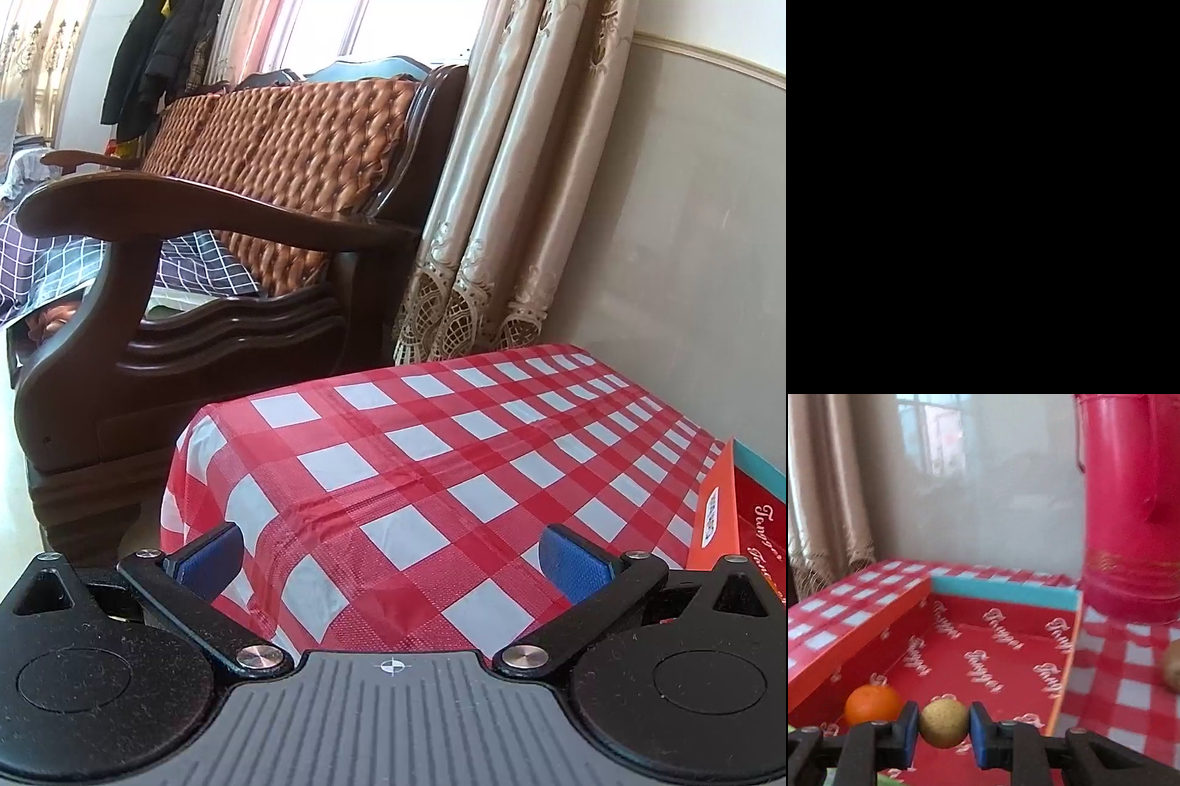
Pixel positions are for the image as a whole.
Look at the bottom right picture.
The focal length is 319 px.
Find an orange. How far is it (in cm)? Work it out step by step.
Pixel: (873, 704)
Edges: (844, 707), (900, 699)
Apparent size = √((900 − 844)² + (707 − 699)²) = 57 px
Physical size ≈ 4.0 cm
Distance = focal length × physical size ÷ apparent size = 319 × 4.0 ÷ 57 = 22.4 cm
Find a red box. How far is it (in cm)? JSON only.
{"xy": [994, 660], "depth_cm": 29.5}
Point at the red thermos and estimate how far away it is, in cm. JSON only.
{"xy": [1133, 485], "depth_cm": 26.0}
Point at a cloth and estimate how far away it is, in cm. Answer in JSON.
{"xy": [1140, 711], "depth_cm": 21.4}
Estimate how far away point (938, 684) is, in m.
0.273
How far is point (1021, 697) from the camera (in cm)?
24.8
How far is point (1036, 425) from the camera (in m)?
0.409
